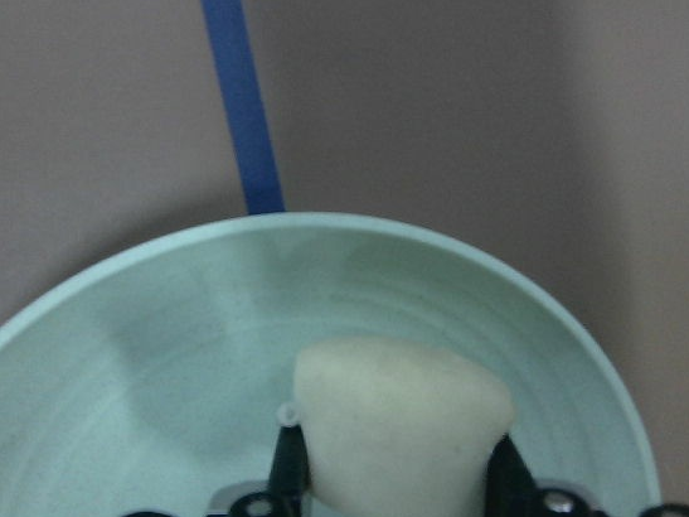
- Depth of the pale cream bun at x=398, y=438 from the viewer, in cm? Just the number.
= 13.4
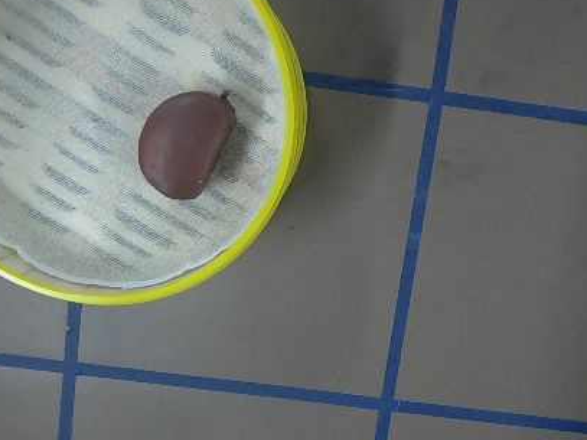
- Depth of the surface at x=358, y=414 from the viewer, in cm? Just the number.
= 52.0
